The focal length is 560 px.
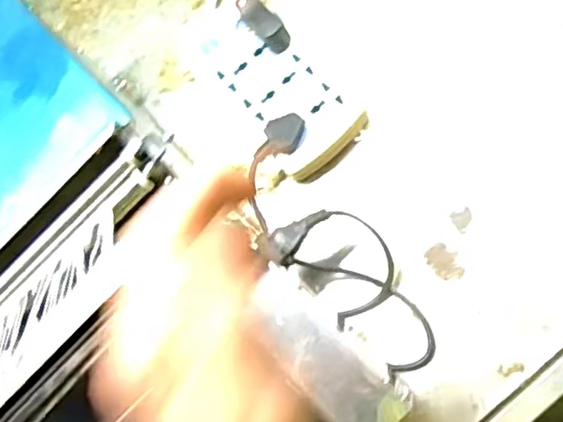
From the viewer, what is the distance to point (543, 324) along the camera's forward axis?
17.89 inches

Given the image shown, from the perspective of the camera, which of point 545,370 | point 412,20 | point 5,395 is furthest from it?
point 412,20

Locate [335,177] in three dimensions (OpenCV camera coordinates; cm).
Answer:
(5.2, -3.1, 52.2)

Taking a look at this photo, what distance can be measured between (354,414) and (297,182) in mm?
223

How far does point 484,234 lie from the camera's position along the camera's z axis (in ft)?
1.574

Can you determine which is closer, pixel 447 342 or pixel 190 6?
pixel 447 342

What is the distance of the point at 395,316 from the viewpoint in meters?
0.481

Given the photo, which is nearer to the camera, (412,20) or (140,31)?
(412,20)

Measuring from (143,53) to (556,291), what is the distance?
0.461m

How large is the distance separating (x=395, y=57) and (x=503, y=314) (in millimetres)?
247

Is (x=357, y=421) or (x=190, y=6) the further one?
(x=190, y=6)

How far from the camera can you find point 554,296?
0.456m

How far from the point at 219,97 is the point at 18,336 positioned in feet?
0.888

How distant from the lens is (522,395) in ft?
1.447

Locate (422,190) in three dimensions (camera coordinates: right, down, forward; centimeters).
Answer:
(12.9, -1.8, 50.3)

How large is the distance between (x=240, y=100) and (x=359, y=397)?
28.5 cm

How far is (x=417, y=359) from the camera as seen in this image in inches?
18.36

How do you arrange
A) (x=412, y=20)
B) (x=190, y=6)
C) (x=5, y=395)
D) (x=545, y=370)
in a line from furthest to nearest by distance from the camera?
(x=190, y=6), (x=412, y=20), (x=545, y=370), (x=5, y=395)

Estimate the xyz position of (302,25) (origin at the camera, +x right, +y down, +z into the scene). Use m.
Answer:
(0.022, -0.177, 0.536)

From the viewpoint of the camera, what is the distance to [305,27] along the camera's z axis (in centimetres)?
53.5

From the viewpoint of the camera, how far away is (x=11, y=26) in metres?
0.422

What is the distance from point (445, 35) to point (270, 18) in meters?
0.163

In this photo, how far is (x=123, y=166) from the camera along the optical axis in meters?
0.386
